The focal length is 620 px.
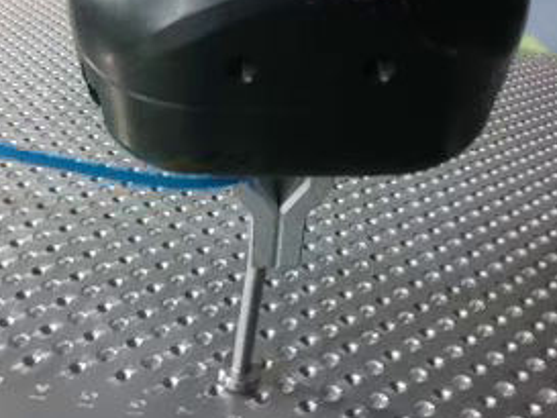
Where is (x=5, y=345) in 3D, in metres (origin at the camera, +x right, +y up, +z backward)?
(-0.121, -0.061, -0.266)

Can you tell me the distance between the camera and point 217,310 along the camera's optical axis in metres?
0.31

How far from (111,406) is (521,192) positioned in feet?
1.12

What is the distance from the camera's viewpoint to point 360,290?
0.34 meters

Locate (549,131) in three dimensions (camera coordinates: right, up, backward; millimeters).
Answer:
(242, 70, -583)

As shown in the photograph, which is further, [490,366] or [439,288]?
[439,288]

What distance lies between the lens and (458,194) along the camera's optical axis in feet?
1.48

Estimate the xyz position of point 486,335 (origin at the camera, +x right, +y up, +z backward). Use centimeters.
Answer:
(10.5, -6.4, -32.5)

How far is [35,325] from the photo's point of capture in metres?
0.28

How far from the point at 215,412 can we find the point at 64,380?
0.07 m

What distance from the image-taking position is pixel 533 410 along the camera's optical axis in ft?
0.94

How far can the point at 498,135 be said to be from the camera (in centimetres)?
55.5

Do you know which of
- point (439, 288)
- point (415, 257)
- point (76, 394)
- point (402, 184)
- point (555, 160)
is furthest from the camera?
point (555, 160)

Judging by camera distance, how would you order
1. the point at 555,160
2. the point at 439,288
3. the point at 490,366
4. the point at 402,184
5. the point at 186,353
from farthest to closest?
the point at 555,160 > the point at 402,184 > the point at 439,288 > the point at 490,366 > the point at 186,353

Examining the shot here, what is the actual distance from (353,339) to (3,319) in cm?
16.7

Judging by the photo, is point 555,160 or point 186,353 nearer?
point 186,353

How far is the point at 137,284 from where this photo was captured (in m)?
0.32

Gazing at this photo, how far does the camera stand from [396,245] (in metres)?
0.39

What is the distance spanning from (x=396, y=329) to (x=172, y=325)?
0.369ft

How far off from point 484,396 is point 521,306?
8.1 cm

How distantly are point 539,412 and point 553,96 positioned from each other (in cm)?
46.9

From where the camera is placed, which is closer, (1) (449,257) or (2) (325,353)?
(2) (325,353)

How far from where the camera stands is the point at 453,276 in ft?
1.20
